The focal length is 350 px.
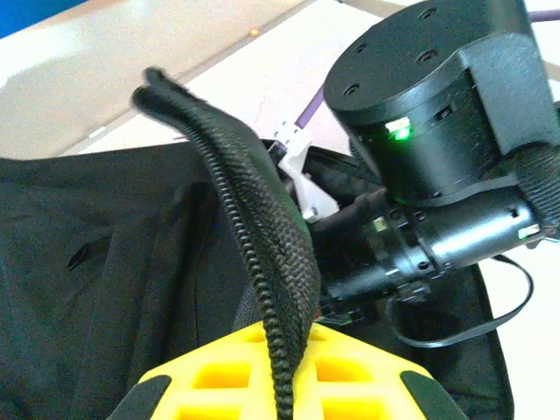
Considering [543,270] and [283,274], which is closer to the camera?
[283,274]

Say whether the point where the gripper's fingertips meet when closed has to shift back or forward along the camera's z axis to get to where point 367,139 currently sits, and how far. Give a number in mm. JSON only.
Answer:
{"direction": "forward", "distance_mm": 29}

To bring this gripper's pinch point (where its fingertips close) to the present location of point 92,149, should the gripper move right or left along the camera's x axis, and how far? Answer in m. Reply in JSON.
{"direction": "left", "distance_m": 0.243}

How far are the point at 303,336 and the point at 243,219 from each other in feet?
0.087

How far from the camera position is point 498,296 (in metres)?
0.309

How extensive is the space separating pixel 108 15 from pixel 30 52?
0.099 m

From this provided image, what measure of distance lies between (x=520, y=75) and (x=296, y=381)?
10.2cm

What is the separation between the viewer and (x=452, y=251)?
0.154 metres

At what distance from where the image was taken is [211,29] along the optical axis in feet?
1.748

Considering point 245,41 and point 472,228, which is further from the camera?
point 245,41

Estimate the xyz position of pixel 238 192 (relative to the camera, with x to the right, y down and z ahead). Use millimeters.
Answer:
(-9, -4, 74)

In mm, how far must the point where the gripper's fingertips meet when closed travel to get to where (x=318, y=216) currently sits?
118

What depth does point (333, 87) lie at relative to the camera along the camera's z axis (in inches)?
5.21

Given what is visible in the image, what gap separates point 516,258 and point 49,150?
21.85 inches

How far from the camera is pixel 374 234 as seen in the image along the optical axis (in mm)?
168

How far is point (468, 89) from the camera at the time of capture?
10.5 cm

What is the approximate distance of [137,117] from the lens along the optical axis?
1.528 feet

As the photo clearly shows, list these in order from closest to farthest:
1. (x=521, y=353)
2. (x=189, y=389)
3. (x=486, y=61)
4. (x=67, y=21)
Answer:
(x=189, y=389) → (x=486, y=61) → (x=521, y=353) → (x=67, y=21)

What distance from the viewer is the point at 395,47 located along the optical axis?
0.120 m

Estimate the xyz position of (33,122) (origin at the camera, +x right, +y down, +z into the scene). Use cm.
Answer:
(-29.9, -10.6, 41.2)

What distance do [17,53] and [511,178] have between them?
0.463 m

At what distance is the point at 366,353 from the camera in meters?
0.072

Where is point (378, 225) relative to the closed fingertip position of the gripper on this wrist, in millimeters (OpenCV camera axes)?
(46, -27, 74)

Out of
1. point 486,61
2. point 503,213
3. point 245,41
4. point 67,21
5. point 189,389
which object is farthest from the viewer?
point 245,41

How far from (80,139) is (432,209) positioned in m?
0.470

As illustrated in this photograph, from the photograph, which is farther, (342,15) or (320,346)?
(342,15)

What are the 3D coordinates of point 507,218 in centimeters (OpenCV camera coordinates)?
(9.4, 0.4, 14.2)
